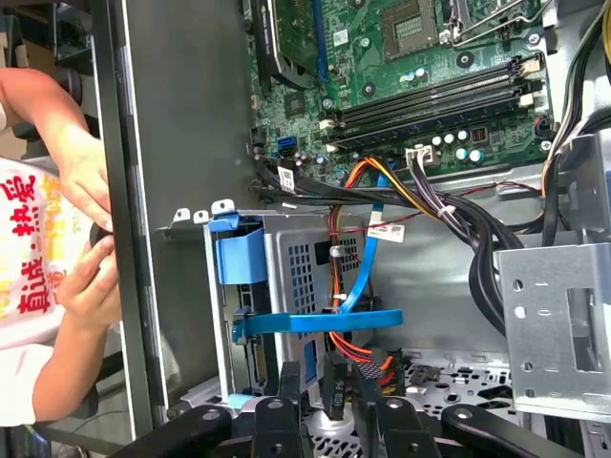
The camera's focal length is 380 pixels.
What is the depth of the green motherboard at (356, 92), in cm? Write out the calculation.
Physical span ≈ 24.8 cm
Opposite edges: (252, 92), (546, 92)
Span in the image = 546 - 252 = 294 px
Depth = focal length * physical span / span in the image = 380 * 24.8 / 294 = 32.1 cm
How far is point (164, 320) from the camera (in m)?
0.240
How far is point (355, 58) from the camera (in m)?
0.317
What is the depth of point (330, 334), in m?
0.257
